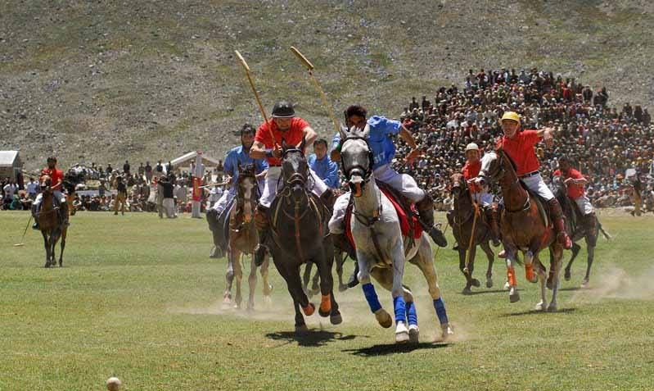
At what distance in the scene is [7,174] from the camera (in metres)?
73.6

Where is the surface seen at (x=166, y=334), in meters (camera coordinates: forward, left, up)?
(16.02, 2.10, -1.81)

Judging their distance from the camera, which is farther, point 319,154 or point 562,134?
point 562,134

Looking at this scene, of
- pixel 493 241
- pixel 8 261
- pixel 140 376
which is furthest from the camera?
pixel 8 261

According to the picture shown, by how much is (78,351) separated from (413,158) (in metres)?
4.94

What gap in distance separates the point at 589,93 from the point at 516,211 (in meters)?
45.8

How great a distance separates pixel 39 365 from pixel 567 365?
5.46m

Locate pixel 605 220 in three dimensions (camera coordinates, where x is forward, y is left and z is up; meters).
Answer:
(47.84, -10.90, -0.99)

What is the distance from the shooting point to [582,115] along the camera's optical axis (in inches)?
2354

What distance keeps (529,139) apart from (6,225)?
31.9 meters

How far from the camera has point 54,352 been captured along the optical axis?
45.9ft

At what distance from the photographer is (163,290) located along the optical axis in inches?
911

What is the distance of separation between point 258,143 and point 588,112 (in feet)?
149

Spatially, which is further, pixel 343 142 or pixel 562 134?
pixel 562 134

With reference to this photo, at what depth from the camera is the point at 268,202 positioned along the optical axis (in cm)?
1695

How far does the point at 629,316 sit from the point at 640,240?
1953cm

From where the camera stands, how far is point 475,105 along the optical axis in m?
62.8

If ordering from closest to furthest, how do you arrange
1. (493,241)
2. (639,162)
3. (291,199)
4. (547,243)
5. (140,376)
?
(140,376), (291,199), (547,243), (493,241), (639,162)

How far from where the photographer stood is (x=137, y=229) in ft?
149

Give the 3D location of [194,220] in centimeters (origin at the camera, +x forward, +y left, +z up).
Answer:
(5272, 572, -110)

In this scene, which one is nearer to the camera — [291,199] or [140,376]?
[140,376]

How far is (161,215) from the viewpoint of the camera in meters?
54.8

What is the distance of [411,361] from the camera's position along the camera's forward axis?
12.8 meters
